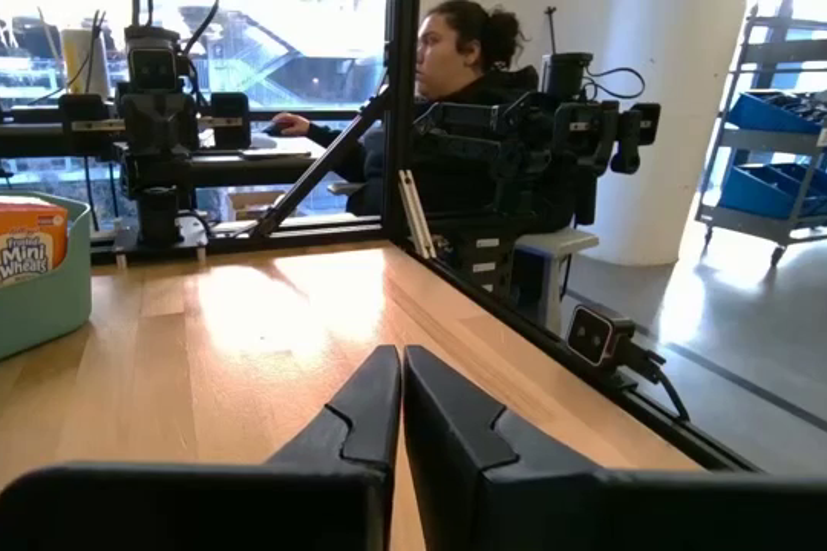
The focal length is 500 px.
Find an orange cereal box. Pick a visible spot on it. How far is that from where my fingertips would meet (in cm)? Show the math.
Where the fingertips would meet: at (396, 367), depth: about 11.0 cm
Orange cereal box: at (6, 228), depth: about 42.1 cm
Ahead = object depth - fingertip depth = 42.1 - 11.0 = 31.1 cm
Right of the fingertips: about -30.5 cm
Down from the fingertips: about -6.3 cm
Total distance = sqrt(ahead^2 + right^2 + down^2) = sqrt(31.1^2 + (-30.5)^2 + (-6.3)^2) = 44.0 cm
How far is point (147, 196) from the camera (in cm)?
67.9
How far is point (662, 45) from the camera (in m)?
2.93
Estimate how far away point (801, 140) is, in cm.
304.1
